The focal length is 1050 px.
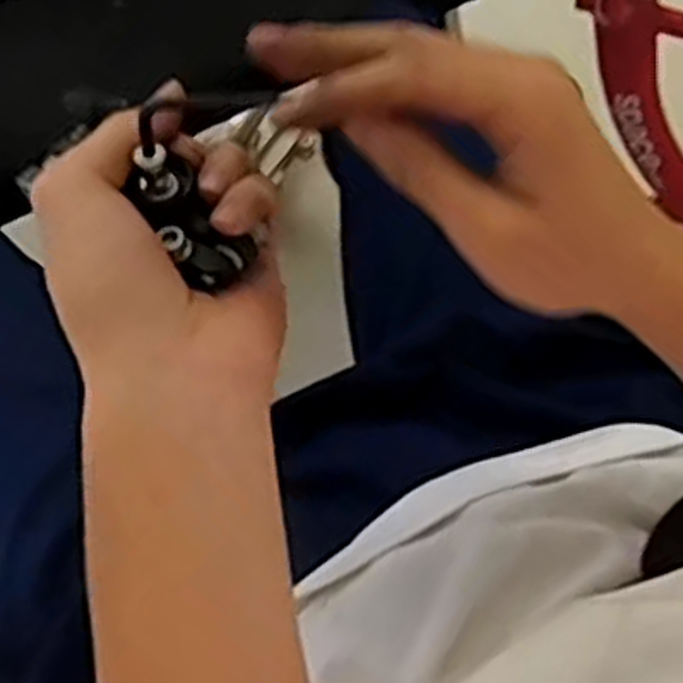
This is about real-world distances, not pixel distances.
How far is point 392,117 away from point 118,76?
20.32 inches

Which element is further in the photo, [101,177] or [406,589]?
[406,589]

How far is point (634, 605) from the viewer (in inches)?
14.44

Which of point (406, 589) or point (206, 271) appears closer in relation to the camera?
point (206, 271)

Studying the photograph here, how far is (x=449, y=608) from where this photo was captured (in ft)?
1.338

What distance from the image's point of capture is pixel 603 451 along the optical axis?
0.475m

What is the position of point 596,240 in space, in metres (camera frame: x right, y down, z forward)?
(0.084, -0.033, 0.338)

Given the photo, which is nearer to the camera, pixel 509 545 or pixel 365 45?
pixel 365 45

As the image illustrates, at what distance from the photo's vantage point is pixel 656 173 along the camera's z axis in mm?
1071

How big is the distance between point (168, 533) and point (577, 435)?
22.7 cm

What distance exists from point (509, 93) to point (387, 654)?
0.215 metres

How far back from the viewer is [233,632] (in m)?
0.329

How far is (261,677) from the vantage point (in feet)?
1.094

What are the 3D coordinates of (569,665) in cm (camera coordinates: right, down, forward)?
(7.8, 11.1, 36.2)

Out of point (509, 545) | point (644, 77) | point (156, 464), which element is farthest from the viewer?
point (644, 77)

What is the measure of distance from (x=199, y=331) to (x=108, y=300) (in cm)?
3.1

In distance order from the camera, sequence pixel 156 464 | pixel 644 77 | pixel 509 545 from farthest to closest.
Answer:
1. pixel 644 77
2. pixel 509 545
3. pixel 156 464

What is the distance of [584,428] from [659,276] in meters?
0.165

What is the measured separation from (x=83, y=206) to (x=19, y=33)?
52.6cm

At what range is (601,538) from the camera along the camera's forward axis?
418mm

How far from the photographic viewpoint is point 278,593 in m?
0.344

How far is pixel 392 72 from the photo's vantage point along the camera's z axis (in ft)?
1.045

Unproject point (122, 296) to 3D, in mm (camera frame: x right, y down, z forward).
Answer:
(-66, -14, 332)
